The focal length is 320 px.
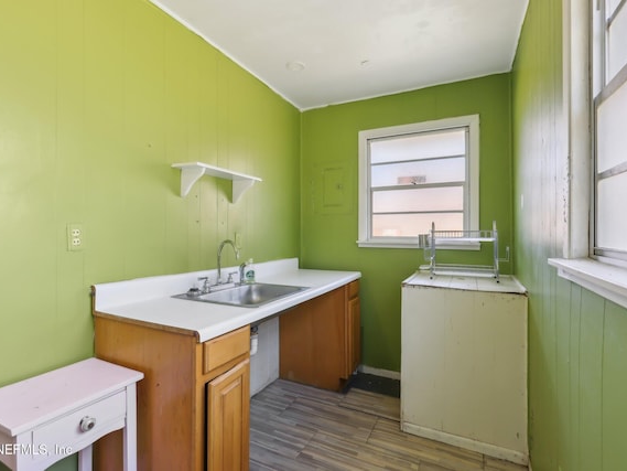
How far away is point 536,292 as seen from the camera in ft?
5.20

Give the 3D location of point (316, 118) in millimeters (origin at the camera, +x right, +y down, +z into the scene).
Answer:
(27, -1156, 3186)

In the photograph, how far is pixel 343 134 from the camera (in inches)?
121

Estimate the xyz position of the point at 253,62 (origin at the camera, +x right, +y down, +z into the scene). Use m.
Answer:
(-0.45, -1.29, 2.38)

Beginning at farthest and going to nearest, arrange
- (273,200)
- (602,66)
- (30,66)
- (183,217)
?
(273,200), (183,217), (30,66), (602,66)

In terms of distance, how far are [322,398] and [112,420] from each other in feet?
5.33

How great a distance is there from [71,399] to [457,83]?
3.12 m

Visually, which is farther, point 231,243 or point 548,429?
point 231,243

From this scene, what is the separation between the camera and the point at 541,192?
143cm

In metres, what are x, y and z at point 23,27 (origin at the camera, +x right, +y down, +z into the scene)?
(-1.12, -0.81, 1.21)

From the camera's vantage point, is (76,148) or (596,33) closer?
(596,33)

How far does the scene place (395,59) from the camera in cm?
232

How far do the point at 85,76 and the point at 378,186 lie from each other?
7.48ft

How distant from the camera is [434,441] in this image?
1.98 m

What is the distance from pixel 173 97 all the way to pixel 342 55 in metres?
1.19

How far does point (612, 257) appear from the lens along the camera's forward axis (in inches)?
35.1

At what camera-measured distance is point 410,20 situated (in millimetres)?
1917

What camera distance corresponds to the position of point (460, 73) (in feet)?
8.35

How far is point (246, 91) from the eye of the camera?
2.48m

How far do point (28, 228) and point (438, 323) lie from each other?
2.10 metres

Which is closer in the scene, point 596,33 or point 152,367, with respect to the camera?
point 596,33

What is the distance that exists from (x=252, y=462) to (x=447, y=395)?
1.19m

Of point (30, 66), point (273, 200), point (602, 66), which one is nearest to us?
point (602, 66)
